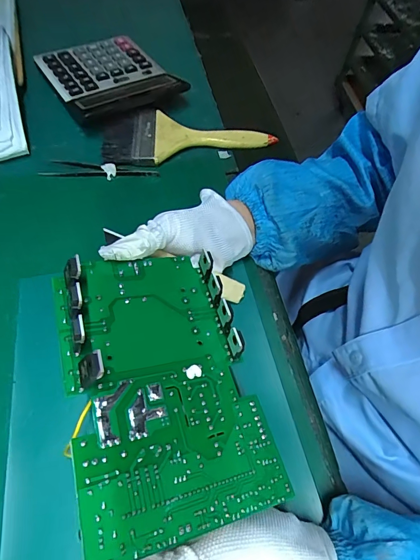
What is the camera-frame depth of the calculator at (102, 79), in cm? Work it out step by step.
Opposite edges: (33, 57), (189, 88)
True span across the line of sight ≈ 21.1 cm
Apparent span = sqrt((189 - 33)^2 + (88 - 57)^2) = 159 px
Focal length ≈ 370 px
Depth = focal length * true span / apparent span = 370 * 21.1 / 159 = 49.1 cm
